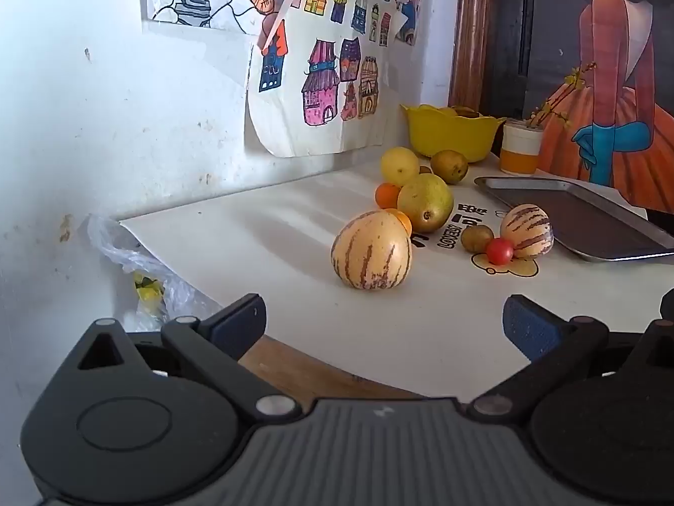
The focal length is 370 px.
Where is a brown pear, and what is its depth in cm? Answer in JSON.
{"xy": [449, 167], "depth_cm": 53.2}
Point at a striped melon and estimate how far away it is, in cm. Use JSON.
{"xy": [370, 251], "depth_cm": 22.1}
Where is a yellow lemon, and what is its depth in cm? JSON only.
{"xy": [400, 166], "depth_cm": 48.0}
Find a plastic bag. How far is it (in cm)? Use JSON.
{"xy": [141, 271], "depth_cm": 19.2}
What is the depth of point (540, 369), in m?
0.068
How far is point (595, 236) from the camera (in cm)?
39.0
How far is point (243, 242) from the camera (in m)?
0.246
